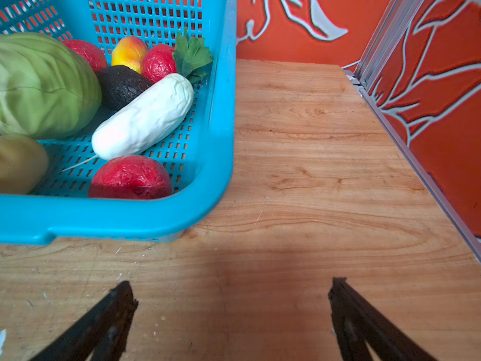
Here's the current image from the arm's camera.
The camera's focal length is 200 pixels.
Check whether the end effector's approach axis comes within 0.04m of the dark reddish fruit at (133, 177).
No.
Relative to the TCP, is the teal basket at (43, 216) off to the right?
No.
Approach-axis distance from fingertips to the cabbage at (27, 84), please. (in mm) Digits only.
113
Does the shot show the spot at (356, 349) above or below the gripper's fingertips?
Below.
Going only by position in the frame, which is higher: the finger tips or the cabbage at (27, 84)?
The cabbage at (27, 84).
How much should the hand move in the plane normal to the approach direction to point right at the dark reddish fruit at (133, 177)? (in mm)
left by 67, up by 22
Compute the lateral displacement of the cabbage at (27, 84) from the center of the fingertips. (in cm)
left by 16.1
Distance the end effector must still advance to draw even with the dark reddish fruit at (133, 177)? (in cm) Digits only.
6.5
